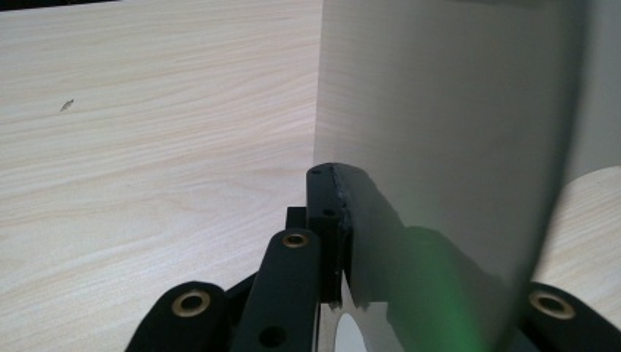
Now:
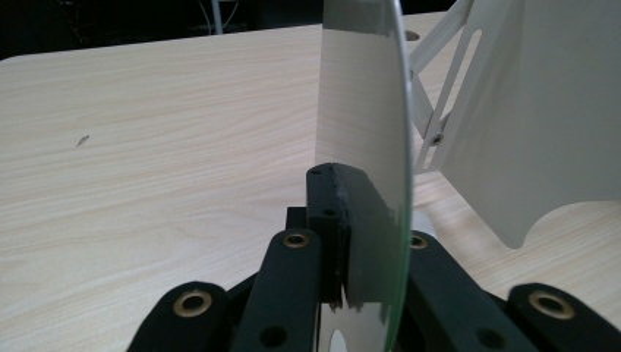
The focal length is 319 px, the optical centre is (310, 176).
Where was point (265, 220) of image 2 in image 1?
[268, 192]
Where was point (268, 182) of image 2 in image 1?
[271, 150]
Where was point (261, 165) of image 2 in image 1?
[262, 131]
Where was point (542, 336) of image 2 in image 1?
on the gripper
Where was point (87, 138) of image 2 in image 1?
[71, 103]
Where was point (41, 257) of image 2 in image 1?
[24, 231]
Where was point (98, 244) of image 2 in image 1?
[86, 217]
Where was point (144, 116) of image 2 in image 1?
[134, 79]
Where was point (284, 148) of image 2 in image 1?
[288, 114]
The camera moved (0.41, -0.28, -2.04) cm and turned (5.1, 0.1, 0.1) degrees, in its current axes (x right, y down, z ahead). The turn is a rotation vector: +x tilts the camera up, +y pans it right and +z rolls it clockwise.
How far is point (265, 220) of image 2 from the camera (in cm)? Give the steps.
In image 1: (268, 192)
Lens distortion: small
With the camera's turn undone = (268, 192) rotated by (-5.1, -0.1, -0.1) degrees = (267, 221)
Parallax in x = 267 - 265 = 2 px, too small to triangulate
Depth ≈ 22.8 cm
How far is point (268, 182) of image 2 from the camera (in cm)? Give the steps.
In image 1: (271, 150)
Lens distortion: small
With the camera's turn undone = (271, 150) rotated by (-5.1, -0.1, -0.1) degrees = (271, 179)
Parallax in x = 271 - 268 = 3 px, too small to triangulate
Depth ≈ 25.6 cm
